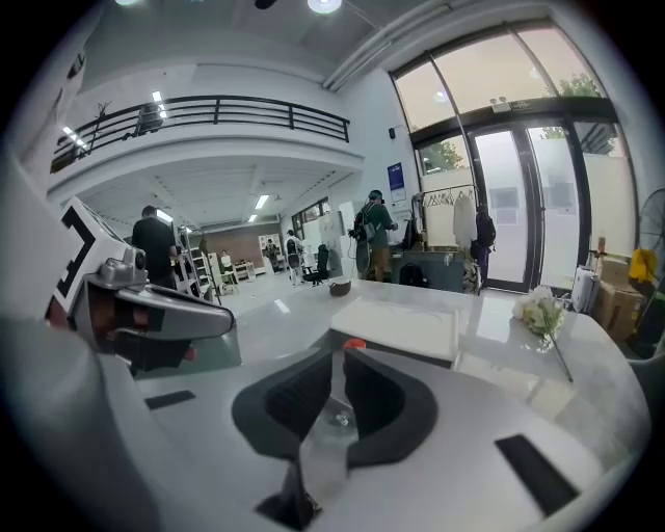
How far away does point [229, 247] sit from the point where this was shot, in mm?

It's about 5428 mm away.

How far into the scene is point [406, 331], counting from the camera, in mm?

About 265 mm from the camera.

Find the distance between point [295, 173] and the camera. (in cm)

Around 319.5 cm.

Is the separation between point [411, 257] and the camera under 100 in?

yep

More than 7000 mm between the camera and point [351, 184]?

nope

